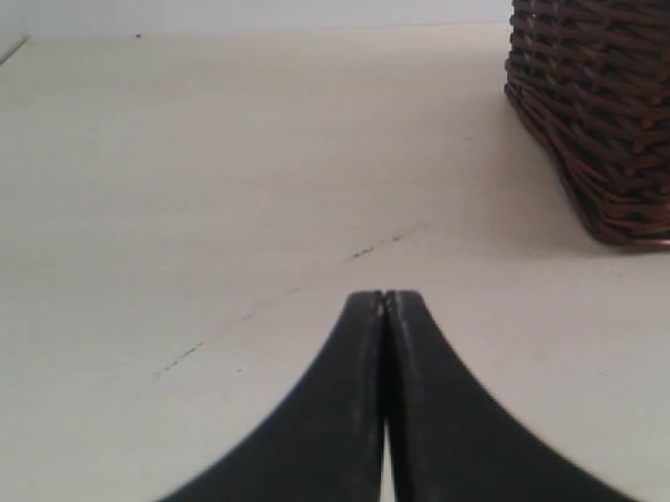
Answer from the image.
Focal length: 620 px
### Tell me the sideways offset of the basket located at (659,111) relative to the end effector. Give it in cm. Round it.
Right 15 cm.

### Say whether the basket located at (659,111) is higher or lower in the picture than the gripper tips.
Higher.

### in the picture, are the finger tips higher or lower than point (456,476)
Higher.

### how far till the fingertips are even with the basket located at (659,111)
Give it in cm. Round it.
23 cm.

